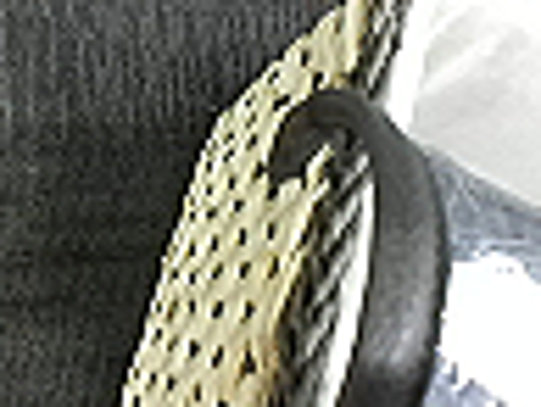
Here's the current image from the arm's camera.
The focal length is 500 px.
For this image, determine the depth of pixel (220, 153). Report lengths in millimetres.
266
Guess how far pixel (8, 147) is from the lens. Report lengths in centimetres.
26
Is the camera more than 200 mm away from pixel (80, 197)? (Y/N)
Y
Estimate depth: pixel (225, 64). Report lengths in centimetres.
33
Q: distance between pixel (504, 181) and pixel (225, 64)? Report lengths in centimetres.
18
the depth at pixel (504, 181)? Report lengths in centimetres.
29
